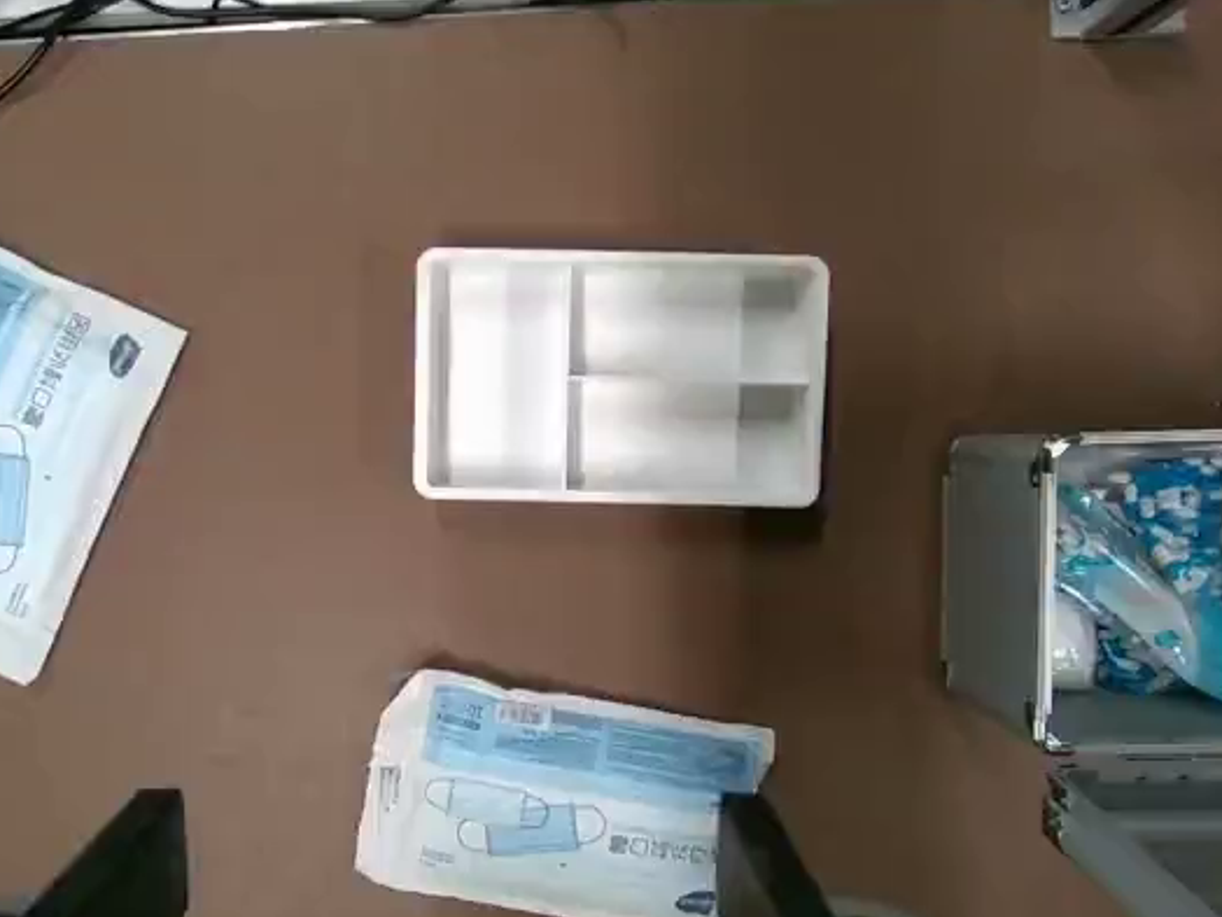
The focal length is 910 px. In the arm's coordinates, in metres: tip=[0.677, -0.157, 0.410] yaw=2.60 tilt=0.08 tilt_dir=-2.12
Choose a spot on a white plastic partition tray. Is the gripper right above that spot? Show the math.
White plastic partition tray: pixel (591, 376)
Going straight down, the gripper lands at: (503, 563)
Offset right in the picture ~ 0.055 m
Offset up in the picture ~ 0.115 m
Picture right, in the arm's axes = (cos(yaw), sin(yaw)) = (cos(2.60), sin(2.60)) = (-0.857, 0.516)
Picture up, in the arm's axes = (-sin(yaw), cos(yaw)) = (-0.516, -0.857)
Move = offset right * picture right + offset up * picture up = 0.055 * (-0.857, 0.516) + 0.115 * (-0.516, -0.857) = (-0.106, -0.070) m
New position = tip + move = (0.677, -0.157) + (-0.106, -0.070) = (0.571, -0.227) m
Distance to move = sqrt((-0.106)**2 + (-0.070)**2) = 0.127 m
Lined up (within 0.02 m)? 0.127 >= 0.02, so no
